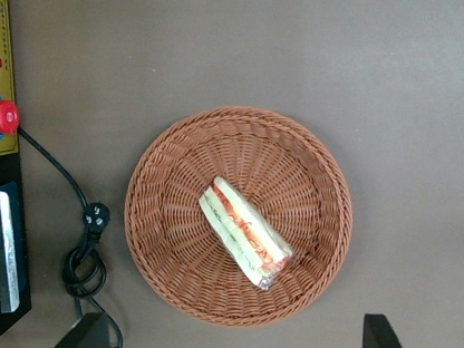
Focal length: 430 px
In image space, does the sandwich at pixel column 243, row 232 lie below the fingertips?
no
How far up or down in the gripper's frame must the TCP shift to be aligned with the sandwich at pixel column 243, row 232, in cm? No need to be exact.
7 down
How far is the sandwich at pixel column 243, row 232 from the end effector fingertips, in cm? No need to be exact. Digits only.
36
